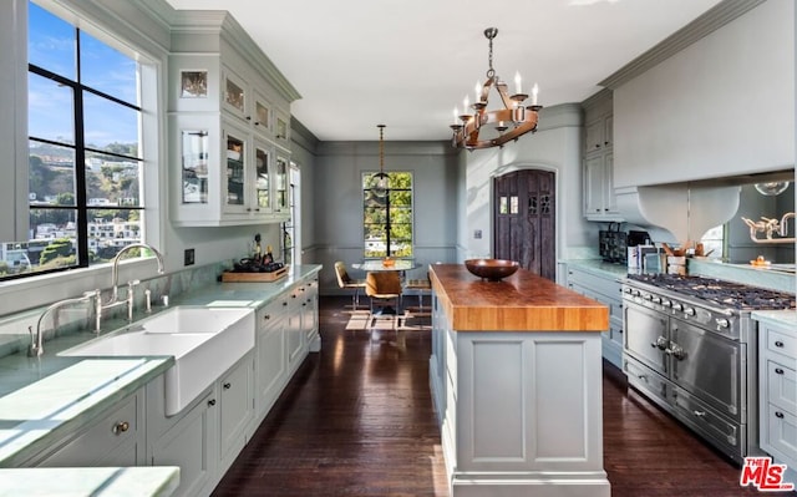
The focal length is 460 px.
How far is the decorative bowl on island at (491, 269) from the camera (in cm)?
307.0
